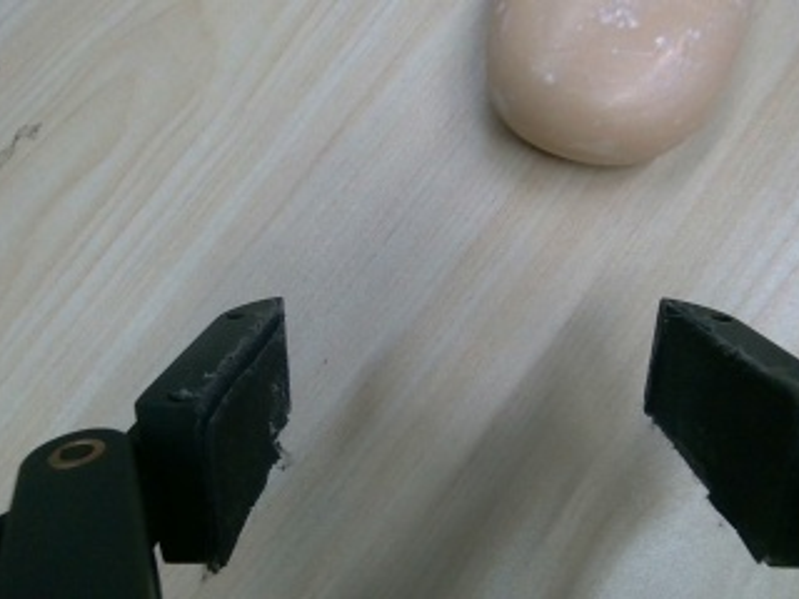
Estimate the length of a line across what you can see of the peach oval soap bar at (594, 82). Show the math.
Actual span ≈ 5.2 cm
Opposite edges: (490, 82), (725, 82)
Span in pixels = 725 − 490 = 235 px
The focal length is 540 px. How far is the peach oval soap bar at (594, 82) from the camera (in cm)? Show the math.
Distance = focal length × actual span / span in pixels = 540 × 5.2 / 235 = 11.9 cm
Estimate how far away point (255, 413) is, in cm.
8.1
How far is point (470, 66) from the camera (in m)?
0.145
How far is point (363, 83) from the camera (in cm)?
14.6
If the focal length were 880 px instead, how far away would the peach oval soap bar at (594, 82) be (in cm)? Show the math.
Distance = focal length × actual span / span in pixels = 880 × 5.2 / 235 = 19.5 cm
